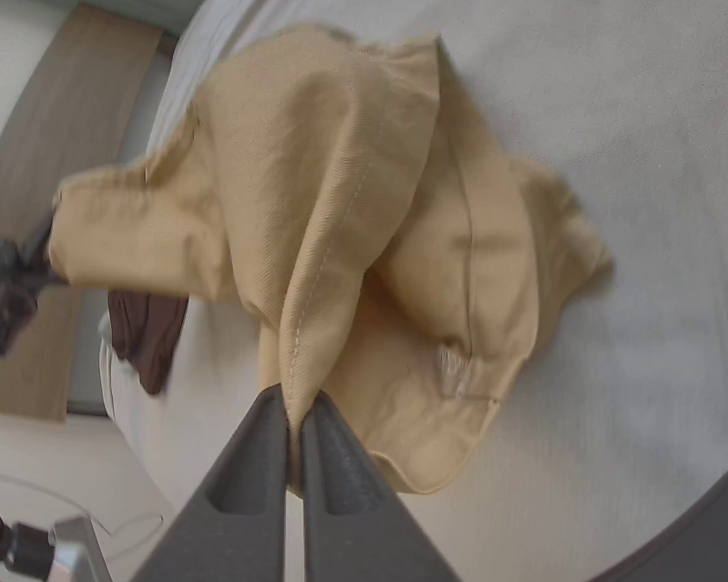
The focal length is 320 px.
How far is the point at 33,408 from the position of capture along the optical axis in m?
0.58

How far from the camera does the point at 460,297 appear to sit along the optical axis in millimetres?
136

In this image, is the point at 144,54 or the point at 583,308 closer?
the point at 583,308

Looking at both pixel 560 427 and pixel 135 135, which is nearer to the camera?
pixel 560 427

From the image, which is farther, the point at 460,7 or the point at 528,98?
the point at 460,7

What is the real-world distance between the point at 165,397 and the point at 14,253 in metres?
0.28

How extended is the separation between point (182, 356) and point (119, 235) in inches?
8.14

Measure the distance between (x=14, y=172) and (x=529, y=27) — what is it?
117.9 cm

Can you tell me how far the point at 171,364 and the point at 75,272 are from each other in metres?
0.22

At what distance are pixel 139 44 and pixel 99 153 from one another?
20.60 inches

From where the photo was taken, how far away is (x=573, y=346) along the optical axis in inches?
5.10

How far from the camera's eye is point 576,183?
13.0cm

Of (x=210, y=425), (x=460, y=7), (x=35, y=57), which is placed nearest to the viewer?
(x=460, y=7)

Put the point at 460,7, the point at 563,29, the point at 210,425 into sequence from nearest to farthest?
the point at 563,29, the point at 460,7, the point at 210,425

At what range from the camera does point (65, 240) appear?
20.6 cm

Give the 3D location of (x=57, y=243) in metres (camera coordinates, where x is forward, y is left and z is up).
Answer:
(0.203, 0.270, 0.029)

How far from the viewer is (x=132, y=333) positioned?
1.417 ft

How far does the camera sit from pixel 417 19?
187 mm

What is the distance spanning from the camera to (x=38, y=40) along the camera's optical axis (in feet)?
1.80

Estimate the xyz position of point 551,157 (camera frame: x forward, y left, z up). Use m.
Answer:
(0.137, -0.091, 0.058)

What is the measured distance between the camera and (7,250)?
230mm

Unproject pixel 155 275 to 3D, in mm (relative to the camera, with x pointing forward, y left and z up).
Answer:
(217, 160, 6)

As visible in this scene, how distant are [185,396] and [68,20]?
141.3cm
